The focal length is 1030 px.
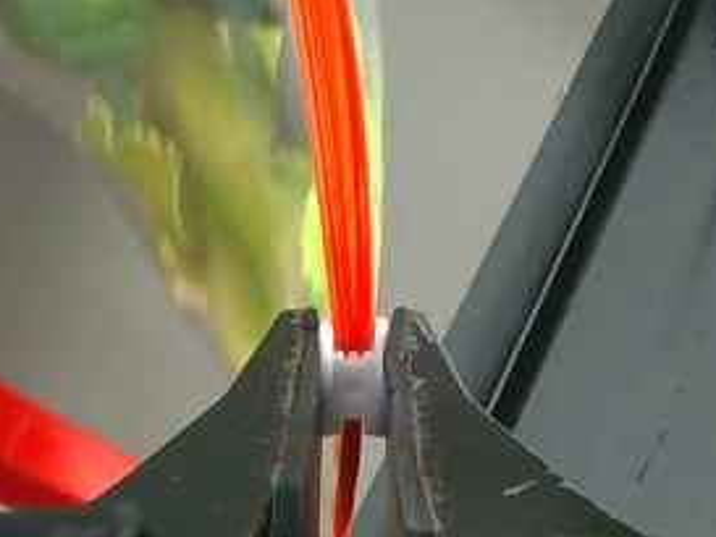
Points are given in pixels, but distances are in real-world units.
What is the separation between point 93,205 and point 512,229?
0.16 metres

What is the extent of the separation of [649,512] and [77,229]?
0.24 meters

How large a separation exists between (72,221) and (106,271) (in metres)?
0.02

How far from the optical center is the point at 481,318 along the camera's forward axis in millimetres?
377

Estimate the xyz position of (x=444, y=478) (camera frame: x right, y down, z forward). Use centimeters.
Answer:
(0.7, 1.8, 8.8)

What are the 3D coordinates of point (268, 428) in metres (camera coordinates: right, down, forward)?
(-0.009, 0.015, 0.100)

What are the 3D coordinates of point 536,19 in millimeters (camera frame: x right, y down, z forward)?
(70, -98, 396)

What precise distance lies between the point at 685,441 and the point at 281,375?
32.5 centimetres

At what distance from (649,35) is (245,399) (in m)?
0.37

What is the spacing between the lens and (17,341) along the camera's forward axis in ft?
0.96

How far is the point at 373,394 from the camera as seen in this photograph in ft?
0.44

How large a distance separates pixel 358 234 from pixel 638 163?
303mm

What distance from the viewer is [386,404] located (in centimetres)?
12.0

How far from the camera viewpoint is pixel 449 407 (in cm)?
10.6

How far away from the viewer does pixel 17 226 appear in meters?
0.29

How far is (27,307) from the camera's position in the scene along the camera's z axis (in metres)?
0.29

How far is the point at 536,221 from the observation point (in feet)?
1.29

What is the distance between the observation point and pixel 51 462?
0.720 feet
